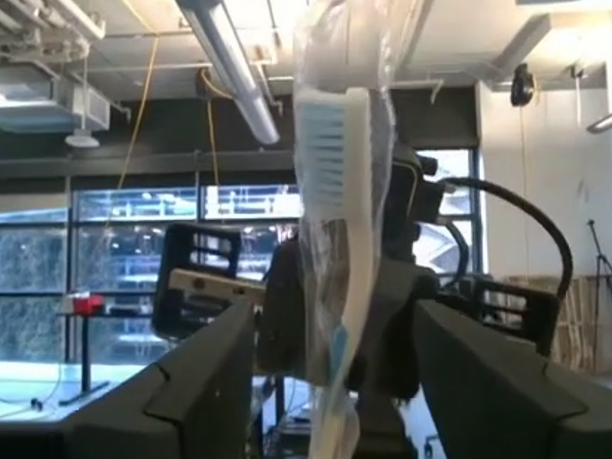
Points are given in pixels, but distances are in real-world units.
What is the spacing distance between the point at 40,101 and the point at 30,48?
2.025 feet

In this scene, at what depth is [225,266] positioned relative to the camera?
23.8cm

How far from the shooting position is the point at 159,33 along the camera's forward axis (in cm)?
383.9

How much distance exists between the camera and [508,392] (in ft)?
0.227

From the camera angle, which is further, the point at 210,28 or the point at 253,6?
the point at 253,6

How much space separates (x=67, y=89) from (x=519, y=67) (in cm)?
394.5

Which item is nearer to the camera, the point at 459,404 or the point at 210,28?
the point at 459,404

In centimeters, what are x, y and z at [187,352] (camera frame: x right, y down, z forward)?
(-1.9, 2.0, 7.6)

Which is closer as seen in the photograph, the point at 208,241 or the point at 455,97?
the point at 208,241

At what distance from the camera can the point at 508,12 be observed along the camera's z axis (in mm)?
3541

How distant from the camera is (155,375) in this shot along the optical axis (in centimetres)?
6.9

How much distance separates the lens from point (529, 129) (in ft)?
14.137

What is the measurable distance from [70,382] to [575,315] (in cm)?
457.0

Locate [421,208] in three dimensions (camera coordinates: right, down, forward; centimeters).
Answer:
(5.7, -1.0, 24.0)

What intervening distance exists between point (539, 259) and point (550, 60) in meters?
1.697

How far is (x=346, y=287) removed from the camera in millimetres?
119

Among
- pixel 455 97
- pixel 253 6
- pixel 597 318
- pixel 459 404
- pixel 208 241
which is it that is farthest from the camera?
pixel 455 97

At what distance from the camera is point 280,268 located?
209mm

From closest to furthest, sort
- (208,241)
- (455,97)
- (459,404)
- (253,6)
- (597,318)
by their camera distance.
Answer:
(459,404) < (208,241) < (253,6) < (597,318) < (455,97)

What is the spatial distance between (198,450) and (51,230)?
5430 mm

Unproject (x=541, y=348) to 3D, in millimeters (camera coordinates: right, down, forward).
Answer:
(106, 53, 217)

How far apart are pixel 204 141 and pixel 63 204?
5.229ft

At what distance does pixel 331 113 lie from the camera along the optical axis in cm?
10.5
